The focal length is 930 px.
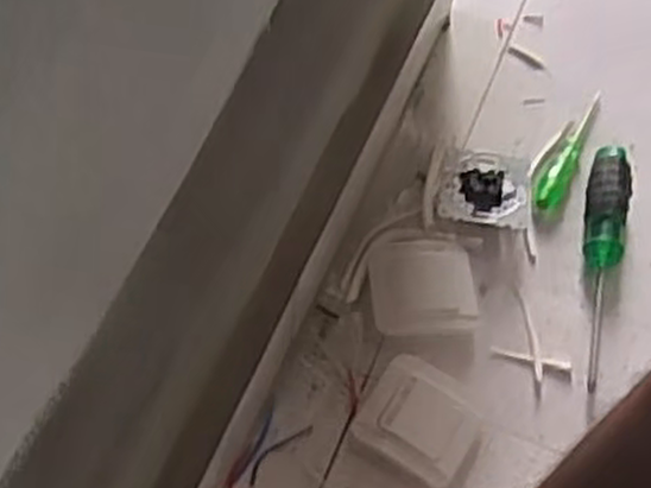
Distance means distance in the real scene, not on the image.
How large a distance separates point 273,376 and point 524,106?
1.175 feet

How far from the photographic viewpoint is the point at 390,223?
79.5cm

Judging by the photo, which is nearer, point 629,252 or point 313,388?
point 313,388

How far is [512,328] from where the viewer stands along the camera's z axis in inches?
29.67

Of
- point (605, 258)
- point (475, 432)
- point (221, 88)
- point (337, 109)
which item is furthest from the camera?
point (605, 258)

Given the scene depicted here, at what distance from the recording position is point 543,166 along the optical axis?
0.83 metres

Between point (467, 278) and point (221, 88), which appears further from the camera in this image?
point (467, 278)

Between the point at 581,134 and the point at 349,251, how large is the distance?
0.803 ft

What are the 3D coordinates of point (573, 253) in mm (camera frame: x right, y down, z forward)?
(202, 9, 796)

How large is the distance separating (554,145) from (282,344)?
0.31 meters

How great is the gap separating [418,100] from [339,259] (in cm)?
18.1

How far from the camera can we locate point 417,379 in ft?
2.31

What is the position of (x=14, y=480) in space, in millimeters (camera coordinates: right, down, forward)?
(-90, 69, 258)

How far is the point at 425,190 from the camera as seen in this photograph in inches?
32.00

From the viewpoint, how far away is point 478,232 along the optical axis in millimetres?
776

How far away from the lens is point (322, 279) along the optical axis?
76.4cm

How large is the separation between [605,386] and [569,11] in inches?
15.47

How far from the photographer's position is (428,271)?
0.77 m

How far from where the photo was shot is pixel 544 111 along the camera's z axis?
2.900ft

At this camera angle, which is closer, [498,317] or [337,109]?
[337,109]

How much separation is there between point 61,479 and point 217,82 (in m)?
0.17

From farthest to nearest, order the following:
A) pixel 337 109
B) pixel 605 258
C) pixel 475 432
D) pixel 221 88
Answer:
pixel 605 258, pixel 475 432, pixel 337 109, pixel 221 88

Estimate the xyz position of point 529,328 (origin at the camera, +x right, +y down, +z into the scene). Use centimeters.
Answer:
(15.9, 6.8, 75.7)
